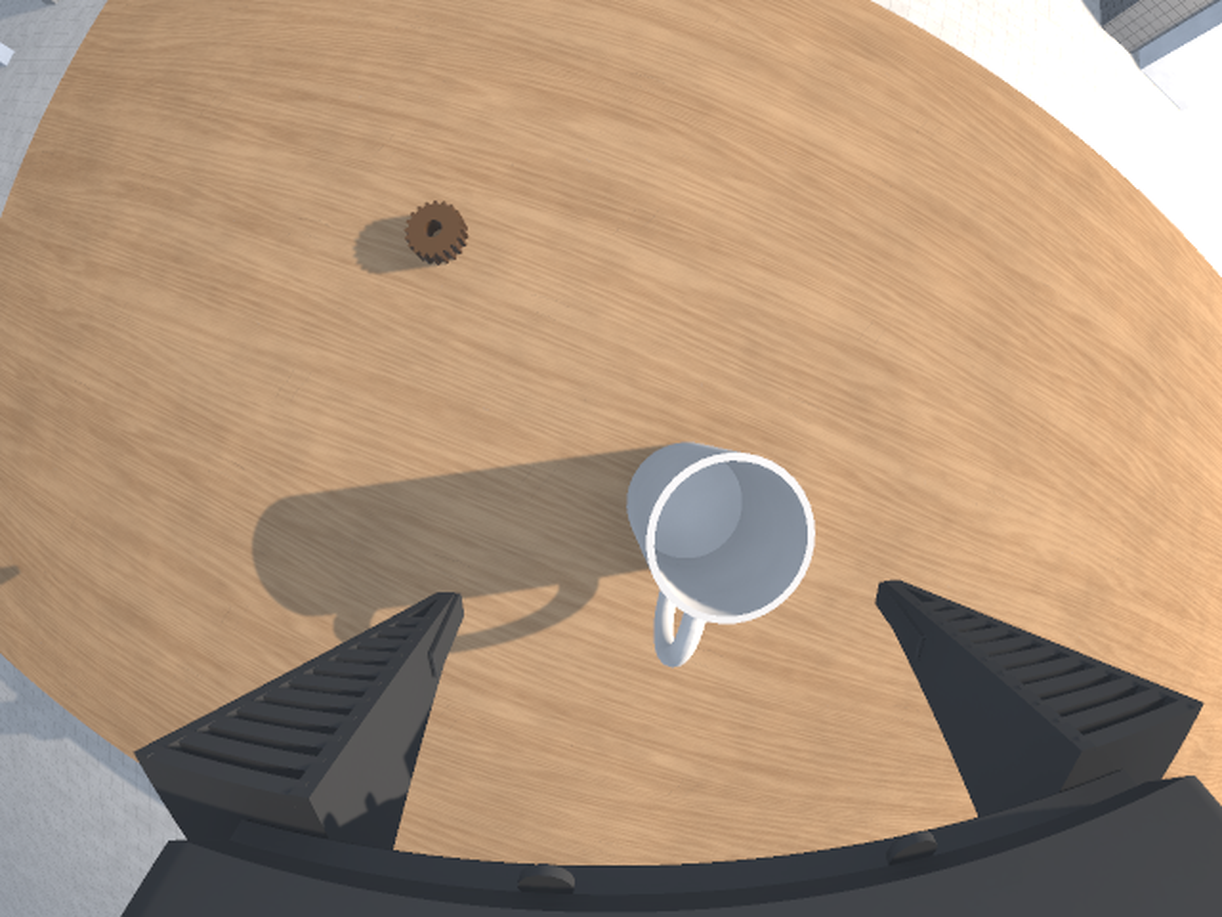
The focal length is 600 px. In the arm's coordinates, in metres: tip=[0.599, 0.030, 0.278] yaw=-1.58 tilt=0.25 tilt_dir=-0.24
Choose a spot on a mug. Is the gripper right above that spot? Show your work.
Mug: at (716, 539)
Spot straight below the gripper: (616, 483)
Offset right in the image ~ 0.054 m
Offset up in the image ~ -0.033 m
Image right, in the arm's axes = (cos(yaw), sin(yaw)) = (cos(-1.58), sin(-1.58)) = (-0.009, -1.000)
Image up, in the arm's axes = (-sin(yaw), cos(yaw)) = (1.000, -0.009)
Move = offset right * image right + offset up * image up = 0.054 * (-0.009, -1.000) + (-0.033) * (1.000, -0.009) = (-0.033, -0.054) m
Goal = tip + move = (0.599, 0.030) + (-0.033, -0.054) = (0.566, -0.024) m
Length of the move = sqrt((-0.033)**2 + (-0.054)**2) = 0.063 m
Lined up (within 0.02 m)? 0.063 >= 0.02, so no
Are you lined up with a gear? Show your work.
Gear: at (432, 224)
Spot straight below the gripper: (616, 483)
Offset right in the image ~ -0.098 m
Offset up in the image ~ 0.144 m
Image right, in the arm's axes = (cos(yaw), sin(yaw)) = (cos(-1.58), sin(-1.58)) = (-0.009, -1.000)
Image up, in the arm's axes = (-sin(yaw), cos(yaw)) = (1.000, -0.009)
Move = offset right * image right + offset up * image up = -0.098 * (-0.009, -1.000) + 0.144 * (1.000, -0.009) = (0.145, 0.097) m
Goal = tip + move = (0.599, 0.030) + (0.145, 0.097) = (0.744, 0.127) m
Length of the move = sqrt(0.145**2 + 0.097**2) = 0.174 m
Lined up (within 0.02 m)? 0.174 >= 0.02, so no
